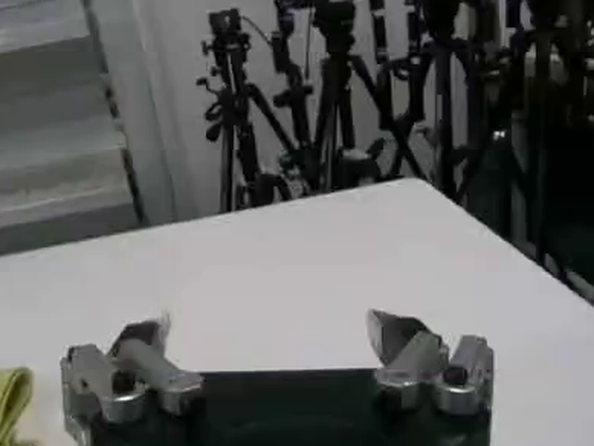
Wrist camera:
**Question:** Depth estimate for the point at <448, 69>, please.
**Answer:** about 1.274 meters

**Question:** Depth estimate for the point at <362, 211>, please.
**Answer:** about 0.639 meters

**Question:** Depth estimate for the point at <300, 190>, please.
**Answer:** about 1.290 meters

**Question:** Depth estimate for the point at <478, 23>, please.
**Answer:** about 1.132 meters

